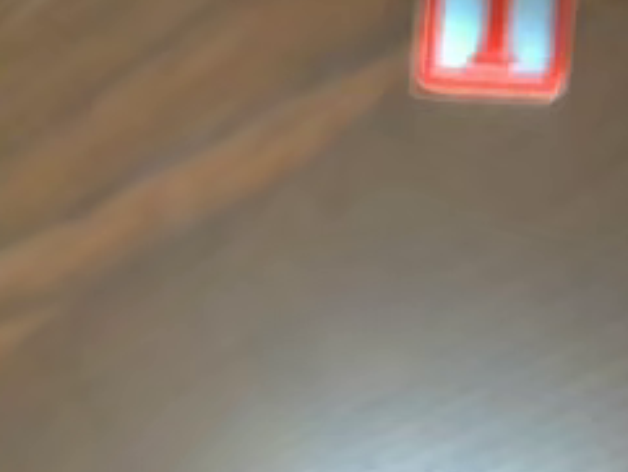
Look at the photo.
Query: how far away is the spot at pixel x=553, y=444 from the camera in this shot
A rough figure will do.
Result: About 8 inches.
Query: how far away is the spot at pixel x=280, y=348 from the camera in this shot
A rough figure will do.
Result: About 9 inches.
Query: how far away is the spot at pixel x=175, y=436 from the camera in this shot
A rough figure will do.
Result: About 9 inches.
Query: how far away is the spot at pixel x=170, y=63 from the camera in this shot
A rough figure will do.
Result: About 9 inches.
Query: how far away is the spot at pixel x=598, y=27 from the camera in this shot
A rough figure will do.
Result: About 8 inches.
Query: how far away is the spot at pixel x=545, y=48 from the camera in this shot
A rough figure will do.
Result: About 7 inches.
